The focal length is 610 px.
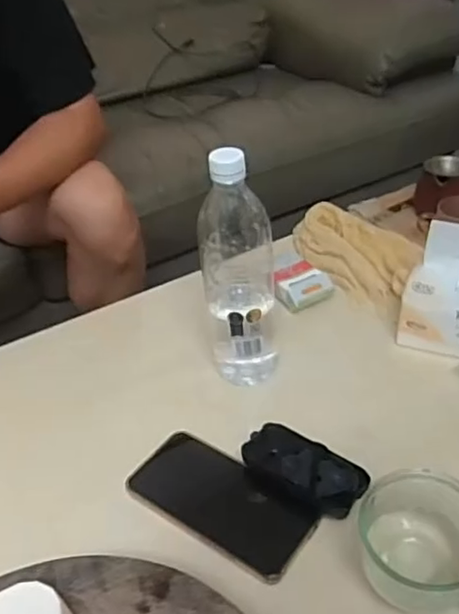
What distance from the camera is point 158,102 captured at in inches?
55.56

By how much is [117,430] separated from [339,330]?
0.974 ft

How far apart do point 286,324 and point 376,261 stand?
149 mm

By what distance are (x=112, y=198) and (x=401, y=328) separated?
44.1cm

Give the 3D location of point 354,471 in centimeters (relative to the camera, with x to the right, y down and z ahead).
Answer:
(11.0, 14.5, 52.7)

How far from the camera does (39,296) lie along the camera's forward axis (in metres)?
1.158

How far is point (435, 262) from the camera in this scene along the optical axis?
2.109ft

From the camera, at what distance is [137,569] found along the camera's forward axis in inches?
17.78

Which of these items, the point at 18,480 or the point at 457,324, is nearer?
the point at 457,324

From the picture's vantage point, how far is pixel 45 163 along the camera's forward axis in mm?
817

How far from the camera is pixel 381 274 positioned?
753mm

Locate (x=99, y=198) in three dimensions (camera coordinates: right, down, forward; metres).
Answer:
(-0.175, -0.147, 0.860)

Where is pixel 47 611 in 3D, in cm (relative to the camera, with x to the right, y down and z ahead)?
(-11.7, 19.7, 40.0)

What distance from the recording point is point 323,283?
0.740 m

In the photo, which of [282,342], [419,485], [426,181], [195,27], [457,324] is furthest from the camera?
[195,27]

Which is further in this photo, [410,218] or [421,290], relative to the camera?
[410,218]

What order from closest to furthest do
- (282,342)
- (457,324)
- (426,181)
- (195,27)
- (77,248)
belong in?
(457,324), (282,342), (426,181), (77,248), (195,27)

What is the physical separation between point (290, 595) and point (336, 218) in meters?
0.514

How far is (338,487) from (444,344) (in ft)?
0.703

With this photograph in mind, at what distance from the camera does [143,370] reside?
76.5cm

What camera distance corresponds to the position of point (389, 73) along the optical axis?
1397mm

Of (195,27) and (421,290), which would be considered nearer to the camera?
(421,290)

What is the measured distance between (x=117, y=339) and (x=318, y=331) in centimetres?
24.7
